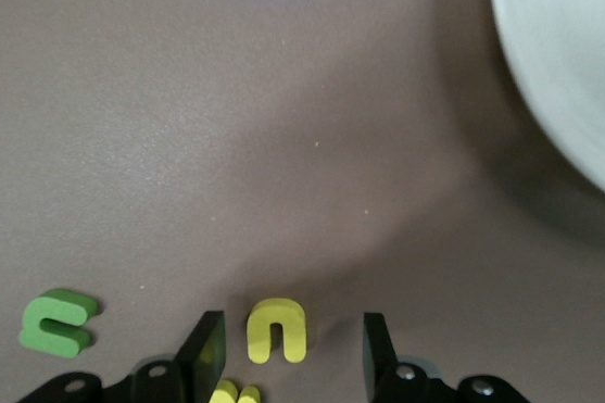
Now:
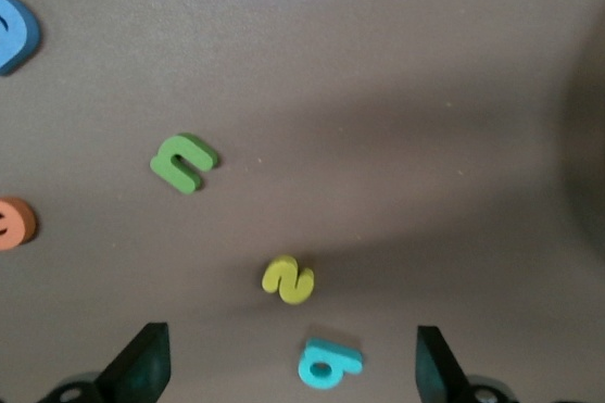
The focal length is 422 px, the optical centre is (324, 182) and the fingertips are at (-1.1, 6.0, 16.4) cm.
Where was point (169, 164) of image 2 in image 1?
[41, 332]
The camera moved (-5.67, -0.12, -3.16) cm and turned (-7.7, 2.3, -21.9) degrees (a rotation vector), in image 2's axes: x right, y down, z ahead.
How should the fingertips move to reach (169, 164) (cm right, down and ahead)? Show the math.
Match in image 1: (41, 332)
Lens distortion: small
With the camera's turn undone = (41, 332) rotated by (7.7, -2.3, 21.9) degrees = (-3, 157)
Disparity in x = -3 - 169 = -172 px
Pixels from centre = -3 - 324 = -327 px
Depth = (focal length * move right - pixels from centre * move ahead) / disparity = (422 * (-5.67) - (-327) * (-3.16)) / (-172) = (-2392.74 - 1033.32) / (-172) = -3426.06 / (-172) = 19.9 cm
Right of the camera = (x - centre x) * depth / focal length = (169 - 324) * 19.9 / 422 = -7.3 cm
Down from the camera = (y - centre y) * depth / focal length = (164 - 182) * 19.9 / 422 = -0.8 cm
Offset = (right, down, depth) - fingertips = (-7.3, -0.8, 19.9) - (-1.1, 6.0, 16.4) = (-6.2, -6.8, 3.5) cm
Between the fingers? no
